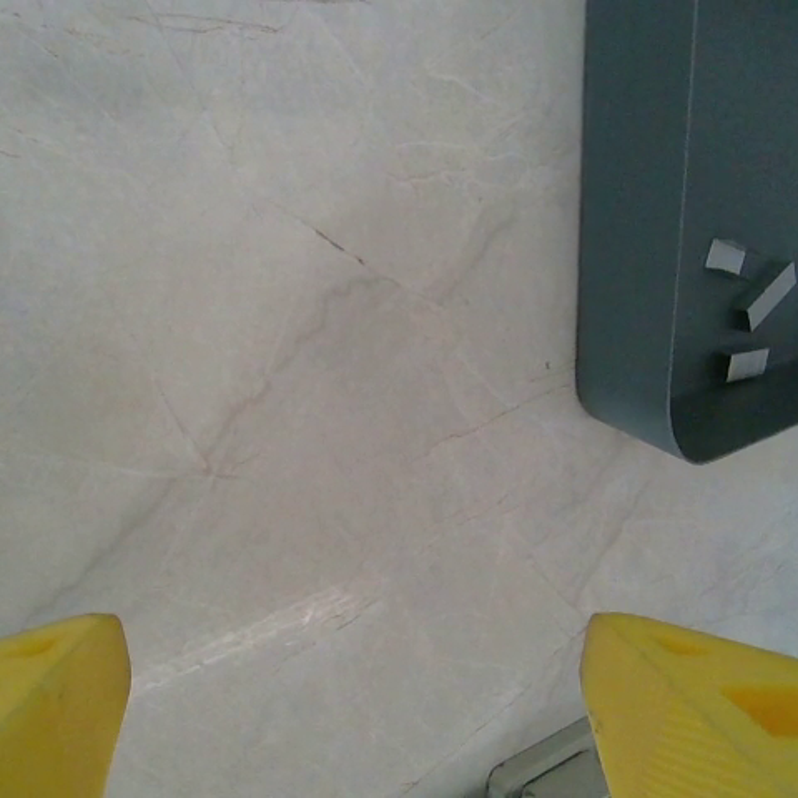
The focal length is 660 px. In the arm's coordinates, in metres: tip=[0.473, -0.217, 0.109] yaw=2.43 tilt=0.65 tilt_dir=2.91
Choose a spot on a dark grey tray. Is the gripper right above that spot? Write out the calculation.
Dark grey tray: at (737, 115)
Spot straight below the gripper: (161, 495)
Offset right in the image ≈ 0.233 m
Offset up in the image ≈ 0.117 m
Image right, in the arm's axes = (cos(yaw), sin(yaw)) = (cos(2.43), sin(2.43)) = (-0.757, 0.653)
Image up, in the arm's axes = (-sin(yaw), cos(yaw)) = (-0.653, -0.757)
Move = offset right · image right + offset up · image up = 0.233 · (-0.757, 0.653) + 0.117 · (-0.653, -0.757) = (-0.253, 0.064) m
Target = tip + move = (0.473, -0.217) + (-0.253, 0.064) = (0.220, -0.153) m
Distance to move = √((-0.253)² + 0.064²) = 0.261 m
Lined up (within 0.02 m)? 0.261 ≥ 0.02, so no
